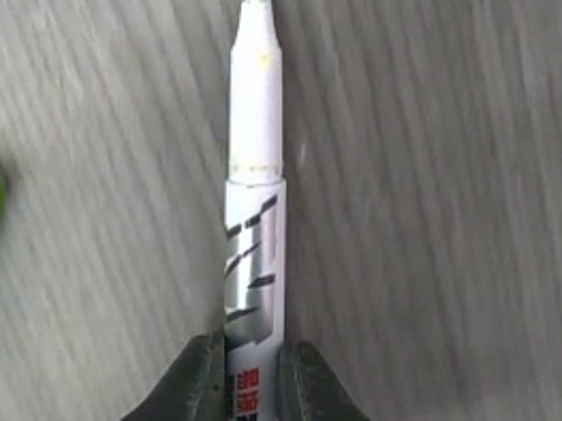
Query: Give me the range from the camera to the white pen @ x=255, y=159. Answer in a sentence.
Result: The camera is separated from the white pen @ x=255, y=159 by 5.3 in.
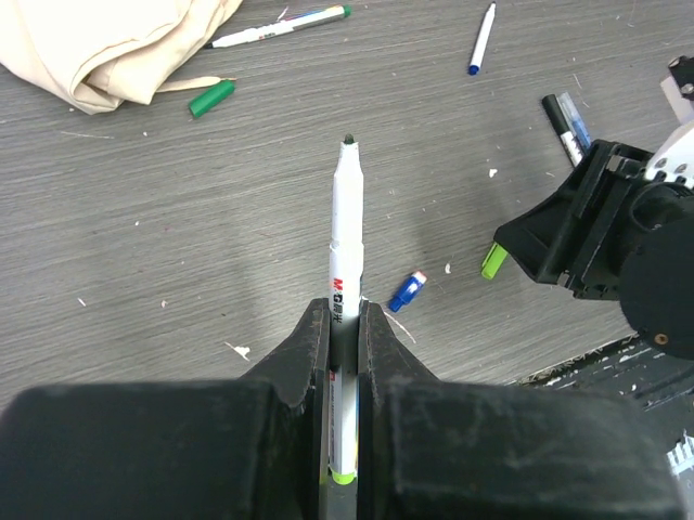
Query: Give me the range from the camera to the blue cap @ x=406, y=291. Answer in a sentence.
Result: The camera is separated from the blue cap @ x=406, y=291 by 14.0 in.
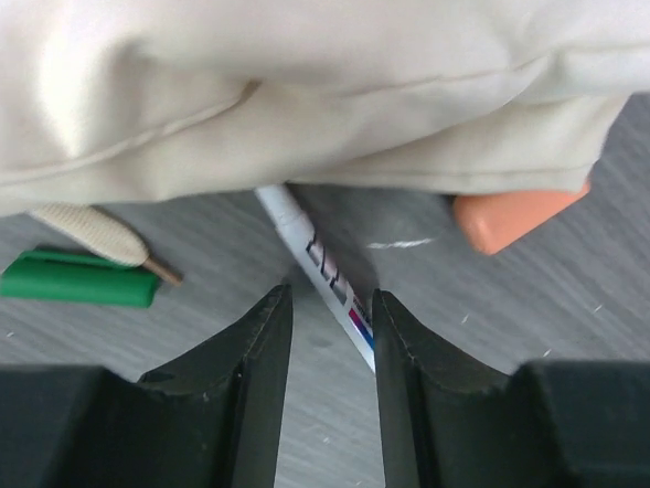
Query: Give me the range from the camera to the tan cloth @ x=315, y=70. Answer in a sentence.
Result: The camera is separated from the tan cloth @ x=315, y=70 by 3.5 in.
